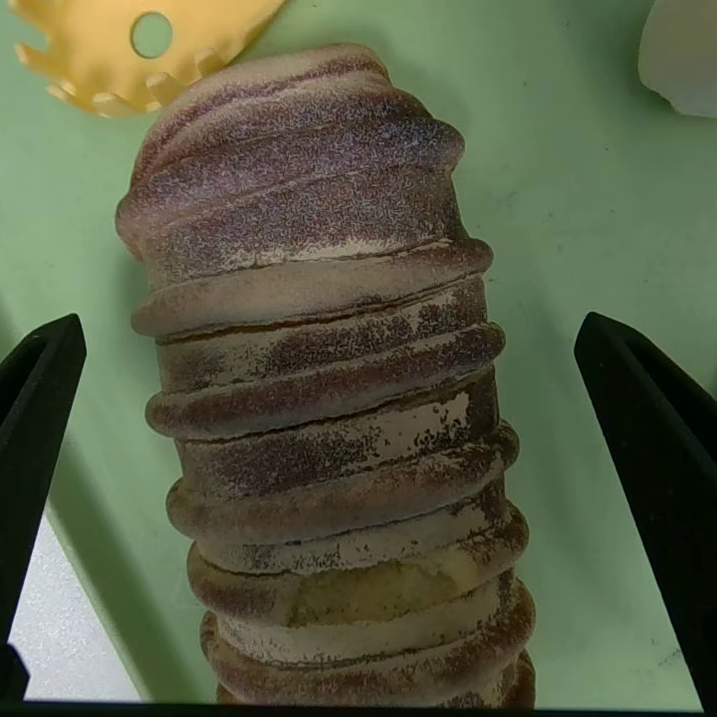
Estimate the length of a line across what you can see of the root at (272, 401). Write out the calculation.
Physical size ≈ 6.7 cm
Opposite edges: (147, 421), (494, 367)
Size in the image = √((494 − 147)² + (421 − 367)²) = 351 px
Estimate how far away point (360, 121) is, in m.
0.115
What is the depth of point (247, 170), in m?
0.112
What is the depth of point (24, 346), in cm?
11.3
